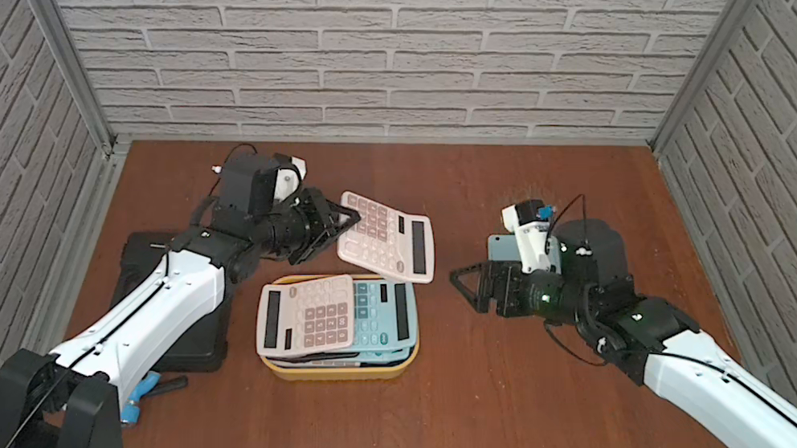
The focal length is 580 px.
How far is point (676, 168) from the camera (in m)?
1.22
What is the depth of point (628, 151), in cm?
123.6
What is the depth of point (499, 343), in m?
0.95
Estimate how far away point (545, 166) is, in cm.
119.3
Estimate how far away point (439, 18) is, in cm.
104.9
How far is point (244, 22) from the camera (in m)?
1.05
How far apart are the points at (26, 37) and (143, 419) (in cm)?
65.4
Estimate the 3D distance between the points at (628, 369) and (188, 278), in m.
0.45
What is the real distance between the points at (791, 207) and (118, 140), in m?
1.25
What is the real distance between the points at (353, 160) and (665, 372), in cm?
76.9
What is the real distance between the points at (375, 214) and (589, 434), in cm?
45.1
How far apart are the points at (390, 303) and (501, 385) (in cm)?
21.7
